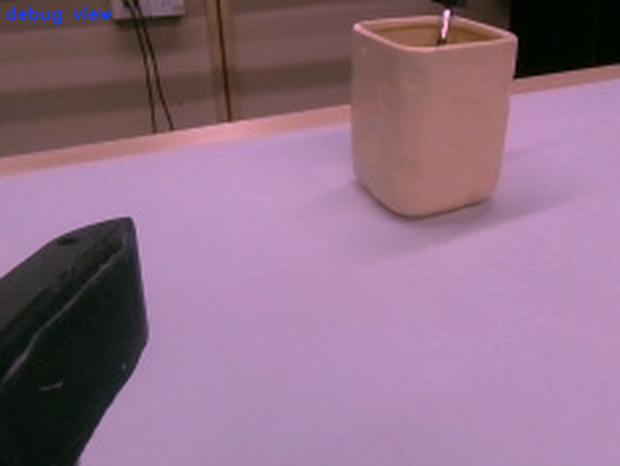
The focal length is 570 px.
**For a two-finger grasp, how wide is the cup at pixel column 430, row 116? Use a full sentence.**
The estimated width of the cup at pixel column 430, row 116 is 0.097 metres.

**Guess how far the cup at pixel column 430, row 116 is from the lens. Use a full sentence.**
In this image, the depth of the cup at pixel column 430, row 116 is roughly 0.322 metres.

